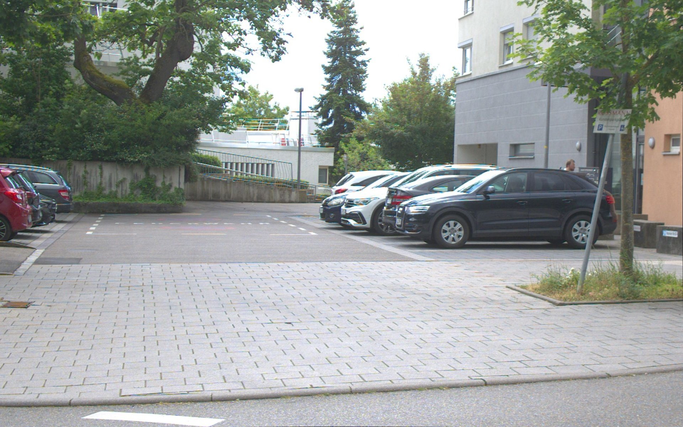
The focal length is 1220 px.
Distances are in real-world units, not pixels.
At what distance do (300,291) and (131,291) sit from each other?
2.22 meters

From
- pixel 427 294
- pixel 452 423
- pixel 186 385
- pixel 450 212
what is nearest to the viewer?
pixel 452 423

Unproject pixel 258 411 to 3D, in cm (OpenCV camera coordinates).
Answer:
(-56, 140, 850)

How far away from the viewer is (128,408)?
341 inches

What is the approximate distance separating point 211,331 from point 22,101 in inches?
1215

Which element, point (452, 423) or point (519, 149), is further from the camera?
point (519, 149)

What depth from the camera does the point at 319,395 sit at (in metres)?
8.90

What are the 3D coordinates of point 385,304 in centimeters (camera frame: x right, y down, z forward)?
(54, 111, 1429)

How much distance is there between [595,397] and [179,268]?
11.0 meters

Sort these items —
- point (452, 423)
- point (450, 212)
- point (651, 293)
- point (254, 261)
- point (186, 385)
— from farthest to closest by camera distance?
point (450, 212) → point (254, 261) → point (651, 293) → point (186, 385) → point (452, 423)

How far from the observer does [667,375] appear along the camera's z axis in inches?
369

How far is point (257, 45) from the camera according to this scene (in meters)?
40.2

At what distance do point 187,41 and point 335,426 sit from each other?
35.3 m

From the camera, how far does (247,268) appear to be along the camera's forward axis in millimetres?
18804

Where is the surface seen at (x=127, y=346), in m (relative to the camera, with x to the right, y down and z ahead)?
(-2.00, 1.28, 11.48)

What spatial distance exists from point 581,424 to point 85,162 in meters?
33.1

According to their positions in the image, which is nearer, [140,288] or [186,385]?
[186,385]

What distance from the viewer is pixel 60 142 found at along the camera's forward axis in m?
39.3

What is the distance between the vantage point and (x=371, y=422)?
26.3ft

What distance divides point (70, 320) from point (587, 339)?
5.66m

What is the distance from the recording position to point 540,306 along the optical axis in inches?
543

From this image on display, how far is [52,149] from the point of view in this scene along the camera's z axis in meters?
39.2

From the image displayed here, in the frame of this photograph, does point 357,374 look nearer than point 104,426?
No
